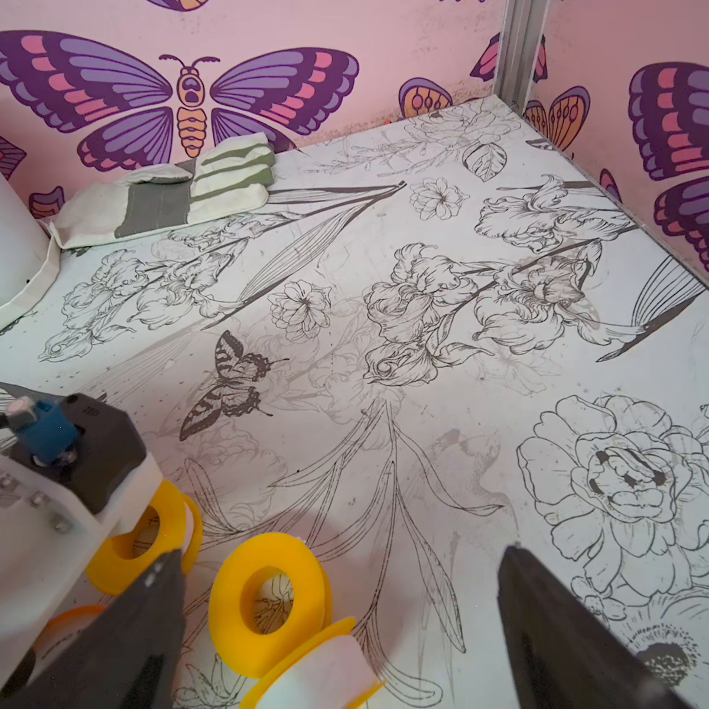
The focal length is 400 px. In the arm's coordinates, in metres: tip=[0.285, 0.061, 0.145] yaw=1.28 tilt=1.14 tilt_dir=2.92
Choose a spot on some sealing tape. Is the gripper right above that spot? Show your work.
Sealing tape: at (325, 675)
Going straight down, the gripper lands at: (381, 636)
Offset right in the image ≈ -0.019 m
Offset up in the image ≈ -0.016 m
Image right, in the arm's axes = (cos(yaw), sin(yaw)) = (cos(1.28), sin(1.28)) = (0.287, 0.958)
Image up, in the arm's axes = (-sin(yaw), cos(yaw)) = (-0.958, 0.287)
Move = offset right · image right + offset up · image up = -0.019 · (0.287, 0.958) + (-0.016) · (-0.958, 0.287) = (0.010, -0.023) m
New position = tip + move = (0.285, 0.061) + (0.010, -0.023) = (0.295, 0.038) m
Distance to move = √(0.010² + (-0.023)²) = 0.025 m
Lined up (within 0.02 m)? 0.025 ≥ 0.02, so no
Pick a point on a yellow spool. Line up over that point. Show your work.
Yellow spool: at (251, 651)
Going straight down, the gripper lands at: (381, 636)
Offset right in the image ≈ -0.058 m
Offset up in the image ≈ -0.007 m
Image right, in the arm's axes = (cos(yaw), sin(yaw)) = (cos(1.28), sin(1.28)) = (0.287, 0.958)
Image up, in the arm's axes = (-sin(yaw), cos(yaw)) = (-0.958, 0.287)
Move = offset right · image right + offset up · image up = -0.058 · (0.287, 0.958) + (-0.007) · (-0.958, 0.287) = (-0.010, -0.058) m
New position = tip + move = (0.285, 0.061) + (-0.010, -0.058) = (0.275, 0.003) m
Distance to move = √((-0.010)² + (-0.058)²) = 0.059 m
Lined up already (within 0.02 m)? 0.059 ≥ 0.02, so no
